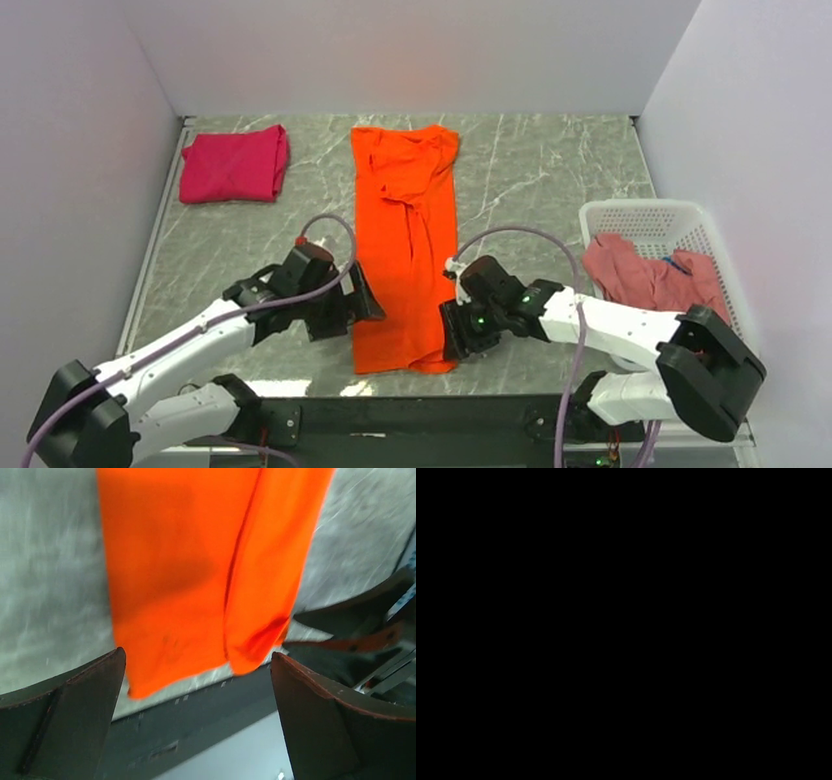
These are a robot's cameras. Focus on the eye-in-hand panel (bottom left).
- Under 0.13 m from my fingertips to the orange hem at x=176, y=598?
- yes
